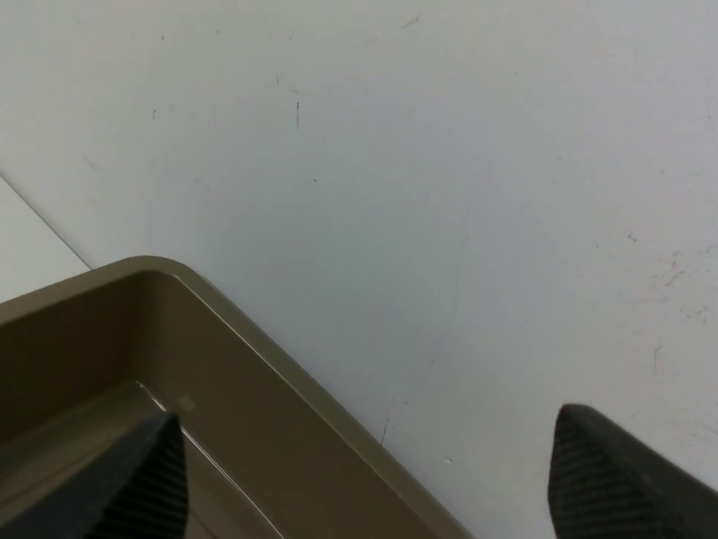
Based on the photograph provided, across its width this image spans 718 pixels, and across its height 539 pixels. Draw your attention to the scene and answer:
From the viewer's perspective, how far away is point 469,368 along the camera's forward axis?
36.0cm

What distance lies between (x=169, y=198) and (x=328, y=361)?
156mm

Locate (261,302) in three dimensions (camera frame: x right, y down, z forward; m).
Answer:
(-0.064, 0.022, 0.442)

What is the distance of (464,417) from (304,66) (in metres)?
0.207

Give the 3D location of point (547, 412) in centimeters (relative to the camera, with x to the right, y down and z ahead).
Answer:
(9.5, 7.2, 34.1)

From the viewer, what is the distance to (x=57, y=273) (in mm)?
529

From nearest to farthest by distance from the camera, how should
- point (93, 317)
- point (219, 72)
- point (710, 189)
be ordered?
1. point (710, 189)
2. point (219, 72)
3. point (93, 317)

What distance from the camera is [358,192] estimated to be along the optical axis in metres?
0.362

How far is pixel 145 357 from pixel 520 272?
0.910 feet

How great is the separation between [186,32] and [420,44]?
6.13 inches

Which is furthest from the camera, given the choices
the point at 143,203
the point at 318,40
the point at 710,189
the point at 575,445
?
the point at 143,203

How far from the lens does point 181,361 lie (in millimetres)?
455

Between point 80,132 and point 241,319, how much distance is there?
0.633ft

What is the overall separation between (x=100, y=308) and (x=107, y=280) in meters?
0.018

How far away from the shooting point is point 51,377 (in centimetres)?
41.8

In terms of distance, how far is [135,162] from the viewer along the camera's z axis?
0.467 m

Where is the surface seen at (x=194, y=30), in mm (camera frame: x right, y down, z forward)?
(-94, -136, 389)

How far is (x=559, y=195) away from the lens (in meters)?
0.298

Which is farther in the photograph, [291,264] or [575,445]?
[291,264]

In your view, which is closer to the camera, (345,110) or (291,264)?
(345,110)

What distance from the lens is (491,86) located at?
299 millimetres

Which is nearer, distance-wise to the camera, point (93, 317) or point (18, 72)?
point (93, 317)

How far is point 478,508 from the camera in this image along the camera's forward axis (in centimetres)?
39.3
